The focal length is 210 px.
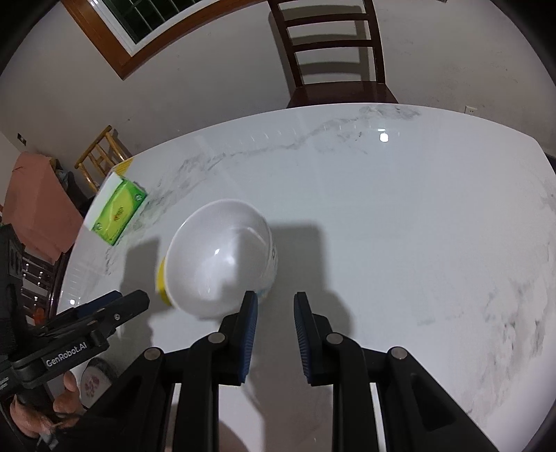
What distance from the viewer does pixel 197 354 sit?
0.216ft

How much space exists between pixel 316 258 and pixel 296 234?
3.6 centimetres

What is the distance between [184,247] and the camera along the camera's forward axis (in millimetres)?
211

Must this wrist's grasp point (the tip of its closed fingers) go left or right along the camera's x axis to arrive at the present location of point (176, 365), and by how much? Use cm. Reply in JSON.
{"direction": "left", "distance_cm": 3.8}

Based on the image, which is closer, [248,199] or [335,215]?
[335,215]

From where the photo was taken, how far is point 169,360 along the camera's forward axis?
0.217 ft

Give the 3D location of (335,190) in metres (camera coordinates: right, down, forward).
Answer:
(0.072, -0.059, 0.240)

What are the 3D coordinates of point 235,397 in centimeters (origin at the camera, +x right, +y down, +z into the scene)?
(-4.0, 16.1, 17.4)

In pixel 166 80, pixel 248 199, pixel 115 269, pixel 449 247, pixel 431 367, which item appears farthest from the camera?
pixel 166 80

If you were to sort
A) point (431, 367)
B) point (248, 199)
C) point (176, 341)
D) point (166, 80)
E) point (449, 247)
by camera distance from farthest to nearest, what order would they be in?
point (166, 80) > point (248, 199) > point (176, 341) > point (449, 247) > point (431, 367)

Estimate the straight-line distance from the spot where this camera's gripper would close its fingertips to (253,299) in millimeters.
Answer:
25

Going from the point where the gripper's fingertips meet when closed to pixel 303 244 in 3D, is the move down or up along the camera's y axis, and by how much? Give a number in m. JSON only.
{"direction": "up", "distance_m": 0.032}

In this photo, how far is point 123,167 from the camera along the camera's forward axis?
0.544 metres

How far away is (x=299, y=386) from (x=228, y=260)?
0.499ft

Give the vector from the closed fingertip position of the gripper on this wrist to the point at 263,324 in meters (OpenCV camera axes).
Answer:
(-0.012, 0.047, 0.072)

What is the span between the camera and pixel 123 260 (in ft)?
1.072

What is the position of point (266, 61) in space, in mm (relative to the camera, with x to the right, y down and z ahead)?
(-35, -748, 660)

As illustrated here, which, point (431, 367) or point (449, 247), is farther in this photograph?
point (449, 247)

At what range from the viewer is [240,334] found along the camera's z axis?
8.1 centimetres

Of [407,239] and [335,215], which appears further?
[335,215]

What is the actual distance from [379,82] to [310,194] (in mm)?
699

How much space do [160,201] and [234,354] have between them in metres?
0.362

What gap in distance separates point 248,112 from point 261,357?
104.3 cm

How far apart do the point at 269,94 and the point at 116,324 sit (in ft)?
3.329

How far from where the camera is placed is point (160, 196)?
0.363 meters

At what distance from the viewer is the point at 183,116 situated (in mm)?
941

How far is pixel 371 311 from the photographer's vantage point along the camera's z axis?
17.2cm
